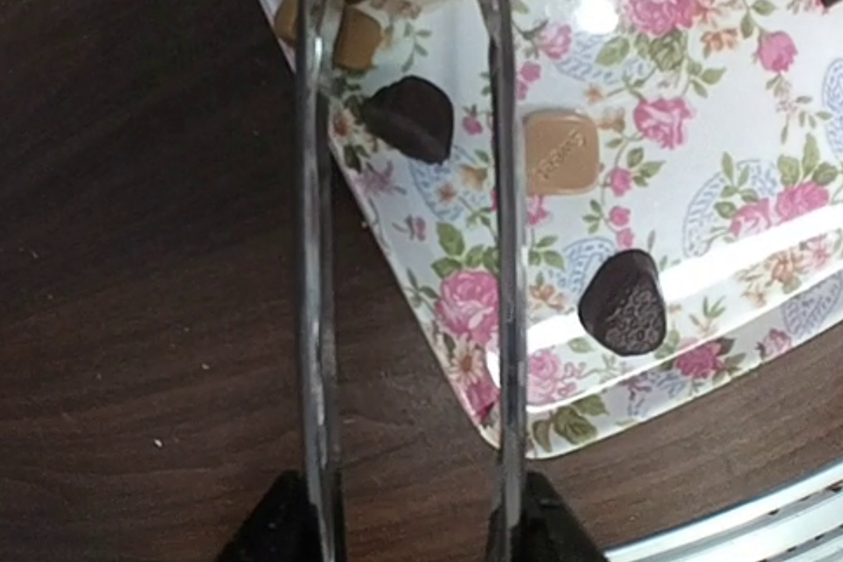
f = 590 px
Query: To place a caption next to the tan square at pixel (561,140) outside the gap between the tan square and the gripper, should it sit to the left or right of the tan square?
Result: right
Query: If the camera panned right, would the tan square's distance from the centre of the view grow?
Result: no
